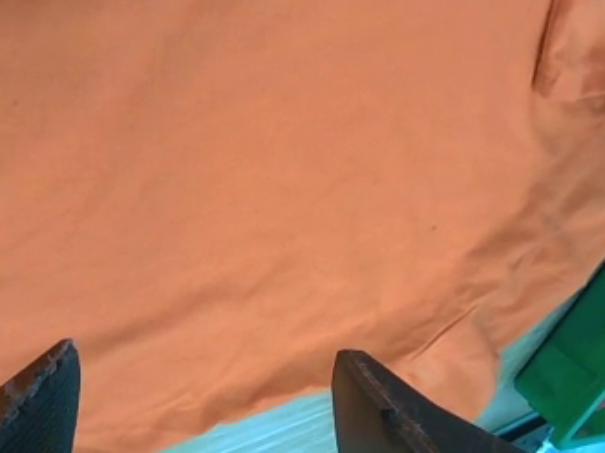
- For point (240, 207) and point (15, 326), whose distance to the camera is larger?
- Point (240, 207).
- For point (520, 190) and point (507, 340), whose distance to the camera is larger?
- Point (507, 340).
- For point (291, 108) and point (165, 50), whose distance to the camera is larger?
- Point (291, 108).
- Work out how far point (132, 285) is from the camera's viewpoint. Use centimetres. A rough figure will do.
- 26 cm.
